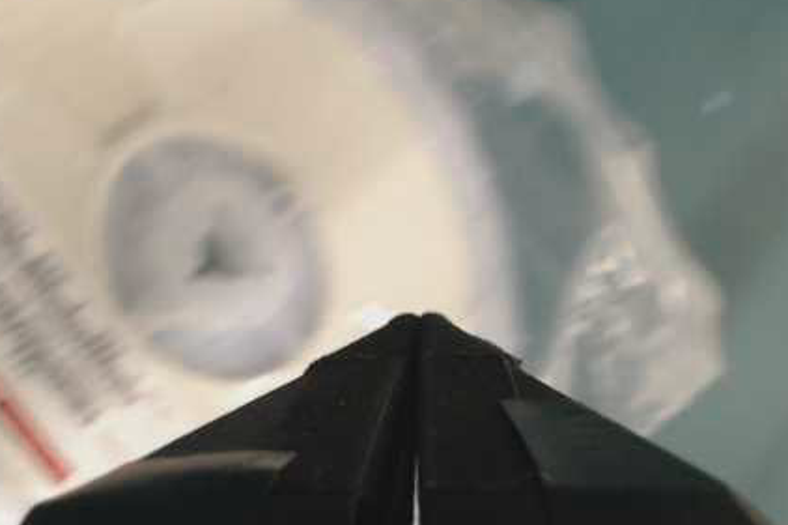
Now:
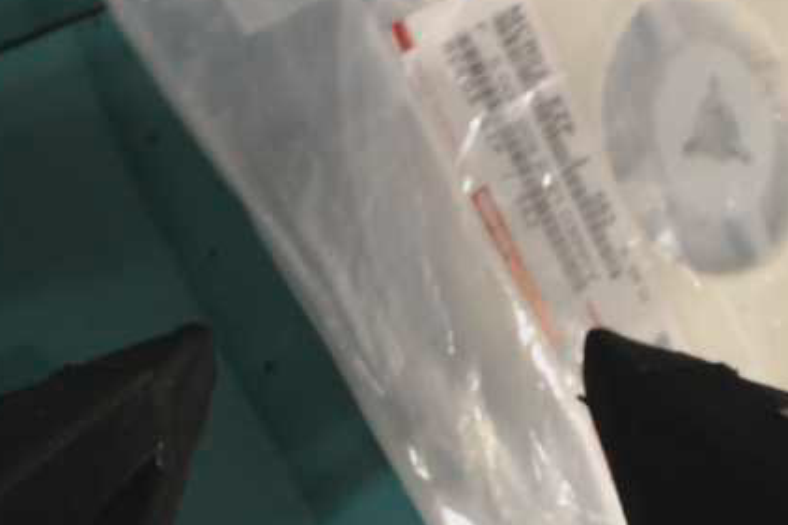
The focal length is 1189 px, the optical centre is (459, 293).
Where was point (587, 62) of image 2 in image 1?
[74, 216]
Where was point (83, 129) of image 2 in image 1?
out of view
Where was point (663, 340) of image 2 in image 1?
hidden
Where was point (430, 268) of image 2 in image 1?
out of view
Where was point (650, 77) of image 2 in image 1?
[148, 215]
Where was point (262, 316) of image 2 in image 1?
out of view
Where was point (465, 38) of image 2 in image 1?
out of view
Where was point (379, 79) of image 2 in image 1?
out of view
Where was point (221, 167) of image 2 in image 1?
out of view
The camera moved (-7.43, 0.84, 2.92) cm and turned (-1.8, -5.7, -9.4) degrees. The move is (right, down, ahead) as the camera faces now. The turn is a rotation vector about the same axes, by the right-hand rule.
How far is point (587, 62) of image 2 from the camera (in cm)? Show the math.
Same point in image 1: (74, 216)
Lens distortion: small
With the camera's turn undone = (74, 216) rotated by (1.8, 5.7, 9.4) degrees = (220, 130)
Disparity in x = 220 − 587 = -367 px
Pixels from centre = 220 − 459 = -239 px
Depth = (focal length × move right − pixels from centre × move ahead) ÷ disparity = (1189 × (-7.43) − (-239) × 2.92) ÷ (-367) = (-8834.27 − (-697.88)) ÷ (-367) = -8136.39 ÷ (-367) = 22.2 cm
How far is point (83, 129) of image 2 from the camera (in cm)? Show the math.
Same point in image 1: out of view, so can't triangulate
Estimated depth ≈ 16.3 cm
